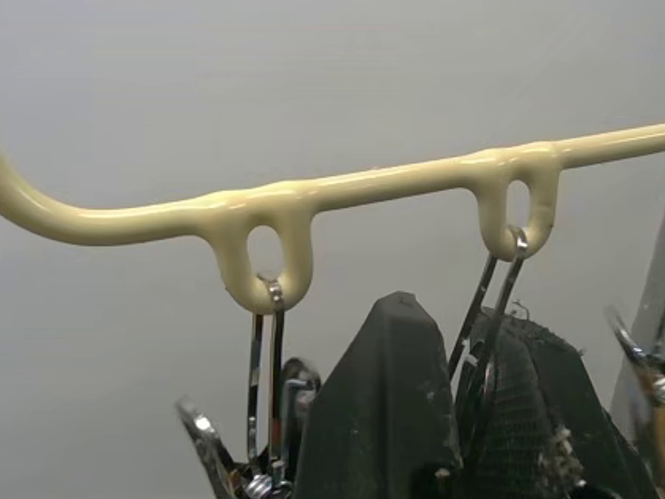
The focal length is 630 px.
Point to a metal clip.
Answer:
(492, 328)

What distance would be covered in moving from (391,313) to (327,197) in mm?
45

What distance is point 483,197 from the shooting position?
0.437 feet

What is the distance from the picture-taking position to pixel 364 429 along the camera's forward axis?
0.217 feet

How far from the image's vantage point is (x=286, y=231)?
0.124 meters

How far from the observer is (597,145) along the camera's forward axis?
14.1 centimetres

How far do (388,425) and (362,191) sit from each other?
2.81 inches

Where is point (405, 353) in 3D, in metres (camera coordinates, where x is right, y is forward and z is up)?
(0.009, 0.077, -0.013)

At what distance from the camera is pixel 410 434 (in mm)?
64

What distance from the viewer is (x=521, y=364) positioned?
0.257ft

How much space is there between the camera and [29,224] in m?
0.119

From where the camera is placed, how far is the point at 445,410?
0.068 metres

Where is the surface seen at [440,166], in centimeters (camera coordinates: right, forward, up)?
(2.3, 13.2, 1.8)
